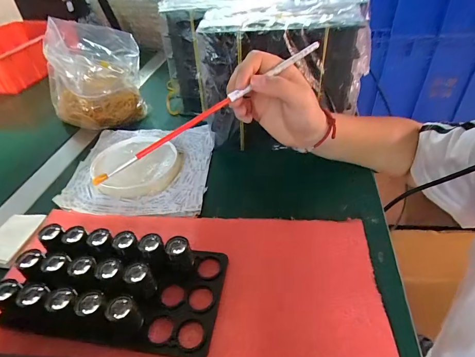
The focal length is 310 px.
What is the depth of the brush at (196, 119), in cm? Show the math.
Edge pixels: (93, 183), (319, 44)
Actual span across the view ≈ 24.2 cm
Apparent span = √((319 − 93)² + (183 − 44)²) = 265 px
Distance from the camera = focal length × actual span / apparent span = 310 × 24.2 / 265 = 28.3 cm
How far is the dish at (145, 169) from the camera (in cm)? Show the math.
Edge pixels: (89, 174), (182, 158)
Actual span across the view ≈ 13.5 cm
Apparent span = √((182 − 89)² + (174 − 158)²) = 94 px
Distance from the camera = focal length × actual span / apparent span = 310 × 13.5 / 94 = 44.5 cm
